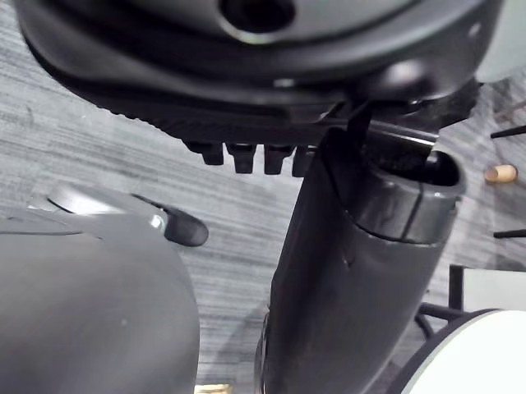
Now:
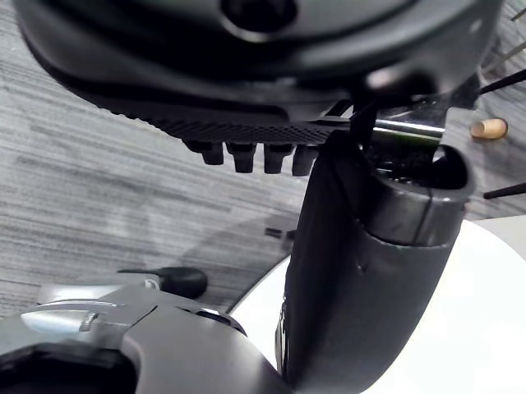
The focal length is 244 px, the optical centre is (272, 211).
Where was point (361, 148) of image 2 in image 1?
on the gripper
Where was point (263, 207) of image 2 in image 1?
hidden
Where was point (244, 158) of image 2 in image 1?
on the gripper
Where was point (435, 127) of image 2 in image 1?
moved
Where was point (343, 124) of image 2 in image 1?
on the gripper
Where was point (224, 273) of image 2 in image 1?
hidden
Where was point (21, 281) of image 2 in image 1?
hidden
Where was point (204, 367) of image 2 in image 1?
out of view
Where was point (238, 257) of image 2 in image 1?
hidden
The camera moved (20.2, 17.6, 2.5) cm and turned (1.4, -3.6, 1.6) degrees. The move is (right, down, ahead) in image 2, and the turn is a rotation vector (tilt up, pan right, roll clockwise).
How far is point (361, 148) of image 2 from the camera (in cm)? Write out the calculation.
In image 1: it moves with the camera, so can't triangulate
Depth by eye ≈ 5.7 cm
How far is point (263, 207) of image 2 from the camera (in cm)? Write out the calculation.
In image 1: hidden, so can't triangulate
Depth by eye ≈ 70.2 cm
